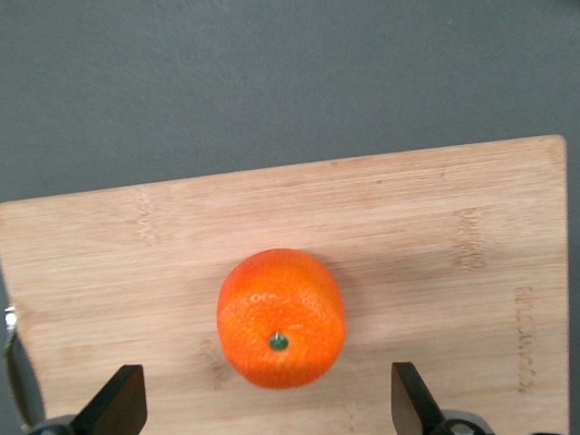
<question>Moving the board located at [442, 242] which way, left or right, would make it less off-centre in the picture?</question>
<answer>left</answer>
<question>Turning the image 90 degrees counterclockwise, in which half would the board located at [442, 242] land, bottom or top?</question>
<answer>top</answer>
